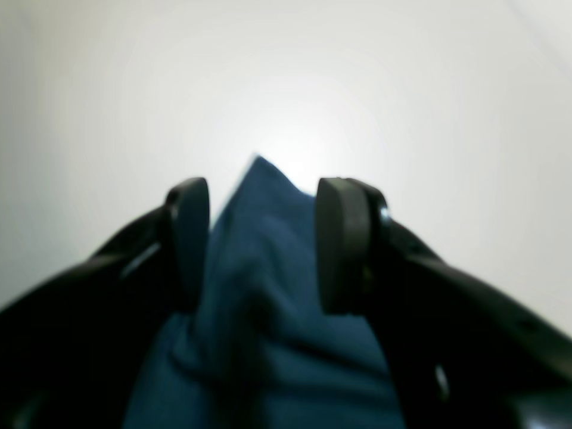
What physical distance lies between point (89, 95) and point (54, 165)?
0.155ft

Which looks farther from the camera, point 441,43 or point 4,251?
point 441,43

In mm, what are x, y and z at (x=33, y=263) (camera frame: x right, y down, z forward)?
(-123, 24, 149)

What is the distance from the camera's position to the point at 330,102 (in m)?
0.211

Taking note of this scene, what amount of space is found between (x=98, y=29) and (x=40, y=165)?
97 mm

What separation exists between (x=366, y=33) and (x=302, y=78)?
0.219 ft

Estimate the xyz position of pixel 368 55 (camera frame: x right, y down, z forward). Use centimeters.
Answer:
(5.7, -11.1, 23.0)

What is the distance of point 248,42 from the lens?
0.214m

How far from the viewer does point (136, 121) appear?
18.2cm

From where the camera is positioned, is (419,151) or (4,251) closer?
(4,251)

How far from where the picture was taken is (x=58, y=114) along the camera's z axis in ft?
0.574

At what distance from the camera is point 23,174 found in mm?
161

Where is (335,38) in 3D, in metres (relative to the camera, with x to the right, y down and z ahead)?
(0.034, -0.123, 0.230)

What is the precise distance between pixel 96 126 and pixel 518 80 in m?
0.296

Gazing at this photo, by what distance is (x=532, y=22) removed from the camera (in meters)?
0.279

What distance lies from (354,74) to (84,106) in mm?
170

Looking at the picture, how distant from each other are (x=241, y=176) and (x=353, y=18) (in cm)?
15.2

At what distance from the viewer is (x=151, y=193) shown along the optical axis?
170 mm

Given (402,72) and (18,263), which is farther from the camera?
(402,72)

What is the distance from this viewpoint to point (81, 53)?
190 mm

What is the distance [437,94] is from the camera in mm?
231
